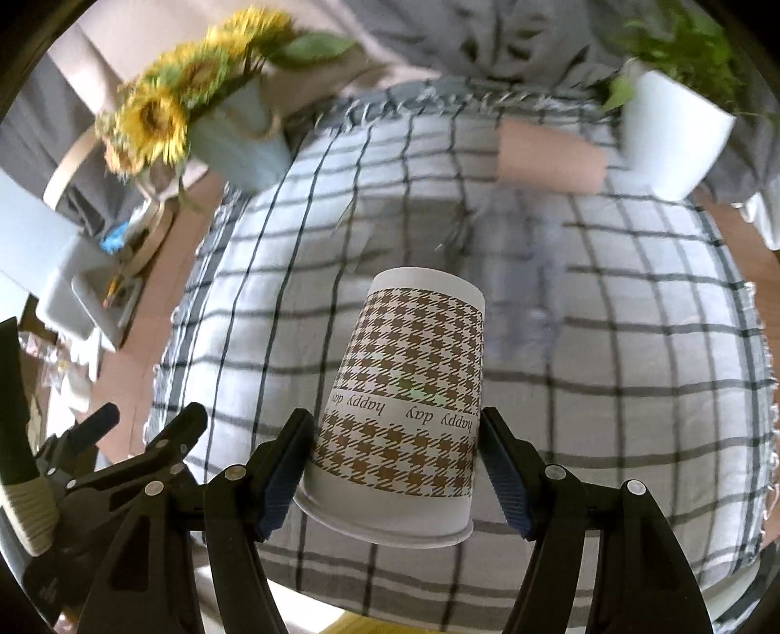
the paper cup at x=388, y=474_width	5.5 cm
